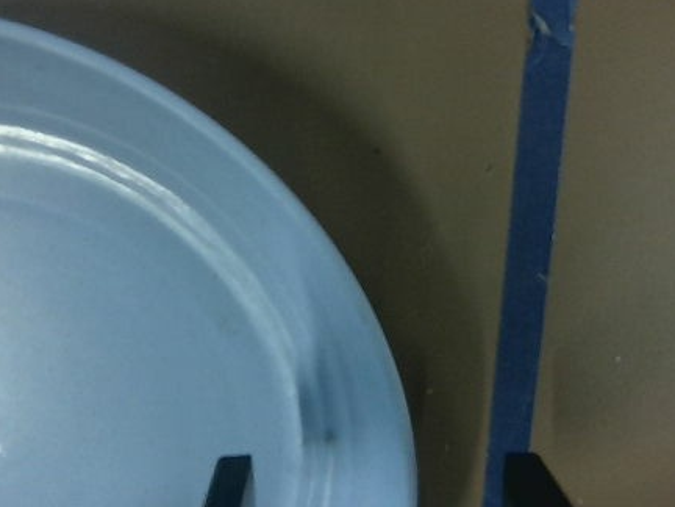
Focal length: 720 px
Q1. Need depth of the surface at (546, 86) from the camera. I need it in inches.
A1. 6.0

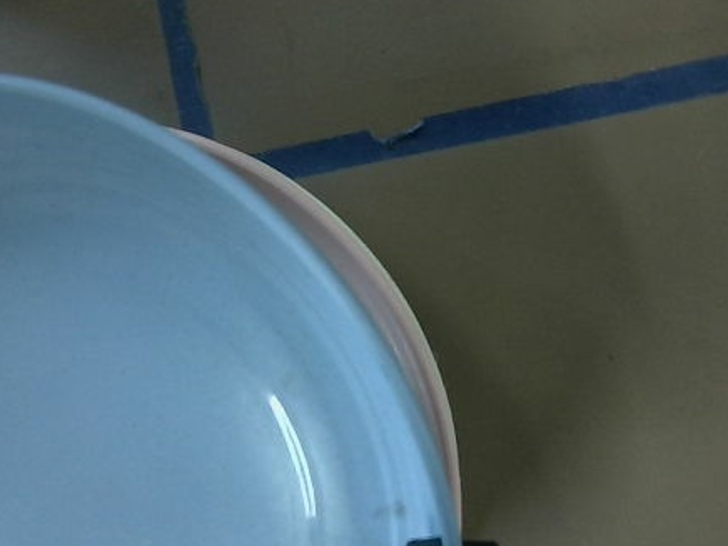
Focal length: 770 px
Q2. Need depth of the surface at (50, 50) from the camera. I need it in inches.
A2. 10.1

